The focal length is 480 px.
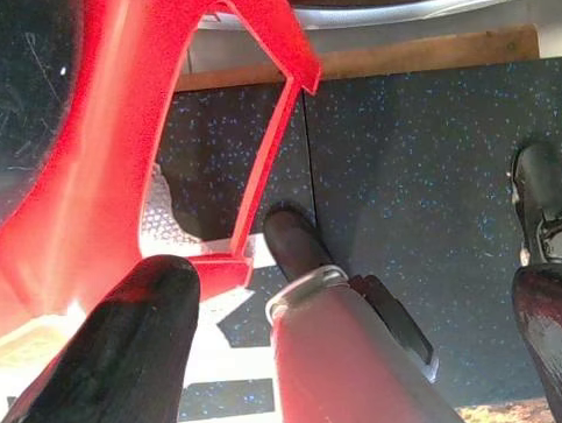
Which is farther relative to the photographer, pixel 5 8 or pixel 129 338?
pixel 5 8

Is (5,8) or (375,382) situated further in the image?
(375,382)

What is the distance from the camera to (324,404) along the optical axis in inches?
6.78

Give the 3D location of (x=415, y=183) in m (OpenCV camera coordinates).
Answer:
(0.186, -0.039, 0.645)

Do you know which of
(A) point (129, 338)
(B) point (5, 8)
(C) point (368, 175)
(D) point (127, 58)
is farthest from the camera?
(C) point (368, 175)

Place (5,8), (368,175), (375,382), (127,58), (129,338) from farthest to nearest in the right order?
1. (368,175)
2. (127,58)
3. (375,382)
4. (5,8)
5. (129,338)

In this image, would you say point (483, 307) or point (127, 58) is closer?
point (127, 58)

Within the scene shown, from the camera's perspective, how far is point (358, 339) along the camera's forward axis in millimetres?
208

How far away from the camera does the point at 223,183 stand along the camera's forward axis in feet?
2.154

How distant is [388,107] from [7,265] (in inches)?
20.60

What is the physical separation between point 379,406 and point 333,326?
73 mm

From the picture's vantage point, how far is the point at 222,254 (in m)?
0.486

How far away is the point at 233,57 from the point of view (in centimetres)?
67.1

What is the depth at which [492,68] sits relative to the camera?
0.627 meters

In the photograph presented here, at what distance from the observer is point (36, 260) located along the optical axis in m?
0.214

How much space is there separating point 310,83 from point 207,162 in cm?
17.5

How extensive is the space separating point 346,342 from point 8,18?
0.168 m

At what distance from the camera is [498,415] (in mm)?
713

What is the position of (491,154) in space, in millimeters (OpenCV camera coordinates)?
(290, -79, 638)

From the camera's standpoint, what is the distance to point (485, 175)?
0.641 meters

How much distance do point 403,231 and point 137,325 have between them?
0.614 m

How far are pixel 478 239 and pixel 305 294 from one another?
44.1 cm

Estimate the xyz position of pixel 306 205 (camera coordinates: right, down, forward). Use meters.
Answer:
(0.036, -0.008, 0.656)
